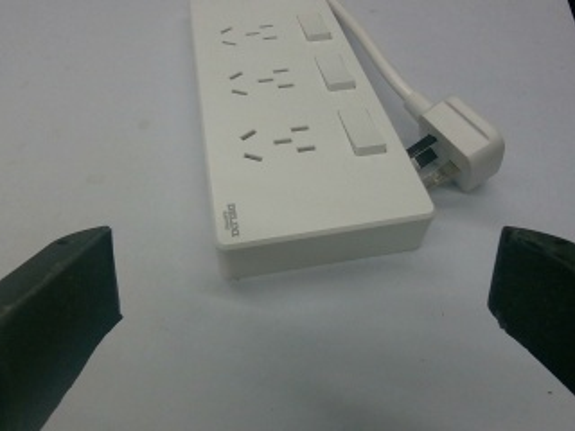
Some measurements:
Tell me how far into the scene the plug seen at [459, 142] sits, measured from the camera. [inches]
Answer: 6.5 inches
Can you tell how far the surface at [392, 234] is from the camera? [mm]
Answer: 156 millimetres
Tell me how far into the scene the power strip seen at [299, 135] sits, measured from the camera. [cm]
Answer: 17.5 centimetres
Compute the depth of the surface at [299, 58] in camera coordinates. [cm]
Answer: 20.8 centimetres
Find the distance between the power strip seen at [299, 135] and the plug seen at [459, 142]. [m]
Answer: 0.067 metres
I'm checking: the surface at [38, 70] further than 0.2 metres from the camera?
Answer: yes
